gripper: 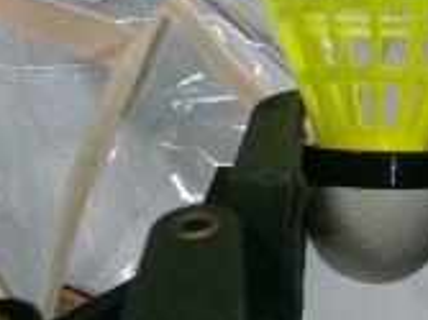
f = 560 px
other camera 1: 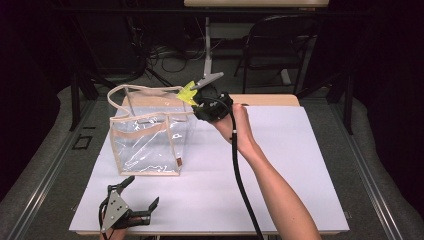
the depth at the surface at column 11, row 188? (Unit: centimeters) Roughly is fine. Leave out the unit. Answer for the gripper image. 37
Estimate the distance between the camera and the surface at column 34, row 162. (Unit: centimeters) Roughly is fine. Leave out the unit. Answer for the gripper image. 37
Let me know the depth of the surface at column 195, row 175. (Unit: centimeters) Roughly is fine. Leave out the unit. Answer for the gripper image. 37
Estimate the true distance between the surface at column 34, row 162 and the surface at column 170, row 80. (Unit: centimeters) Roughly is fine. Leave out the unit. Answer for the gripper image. 10
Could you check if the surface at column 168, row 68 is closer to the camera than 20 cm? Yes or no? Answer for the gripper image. No.
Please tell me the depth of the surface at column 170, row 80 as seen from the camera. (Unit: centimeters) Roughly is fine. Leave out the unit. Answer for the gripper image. 40
